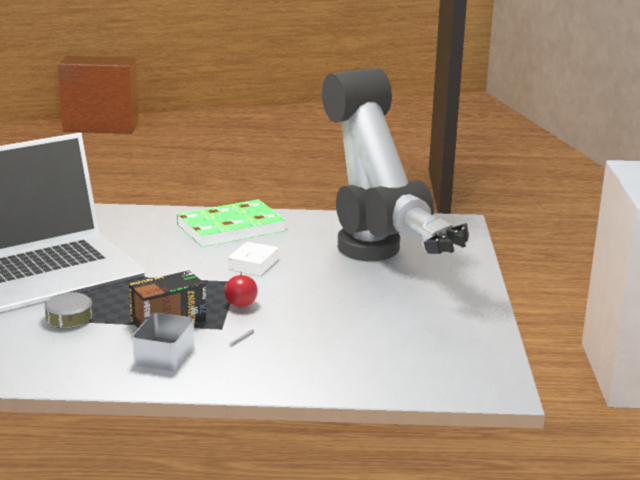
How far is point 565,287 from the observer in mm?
3749

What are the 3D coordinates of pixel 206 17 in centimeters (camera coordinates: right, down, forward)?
(-55.9, -109.5, 538.6)

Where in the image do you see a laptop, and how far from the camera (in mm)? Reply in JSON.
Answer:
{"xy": [52, 225], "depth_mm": 2306}

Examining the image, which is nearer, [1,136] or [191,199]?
[191,199]

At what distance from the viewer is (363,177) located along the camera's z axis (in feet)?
7.416

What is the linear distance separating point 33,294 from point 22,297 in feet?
0.073

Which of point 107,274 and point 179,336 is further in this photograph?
point 107,274

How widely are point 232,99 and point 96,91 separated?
0.772m

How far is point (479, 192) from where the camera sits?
4.570 meters

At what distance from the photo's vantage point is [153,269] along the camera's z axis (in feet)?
7.304

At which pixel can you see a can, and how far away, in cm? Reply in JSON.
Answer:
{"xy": [68, 310], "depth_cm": 197.4}

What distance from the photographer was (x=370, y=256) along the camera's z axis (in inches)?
89.73

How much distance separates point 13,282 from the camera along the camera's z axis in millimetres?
2127

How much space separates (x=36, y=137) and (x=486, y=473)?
310.9 centimetres

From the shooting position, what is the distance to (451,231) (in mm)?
2056

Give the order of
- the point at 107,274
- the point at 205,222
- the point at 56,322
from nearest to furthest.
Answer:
the point at 56,322
the point at 107,274
the point at 205,222

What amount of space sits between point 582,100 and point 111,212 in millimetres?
3085

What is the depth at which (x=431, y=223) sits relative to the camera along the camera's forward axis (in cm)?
210.0

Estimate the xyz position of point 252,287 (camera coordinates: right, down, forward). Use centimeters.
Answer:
(-12.7, 8.9, 205.5)
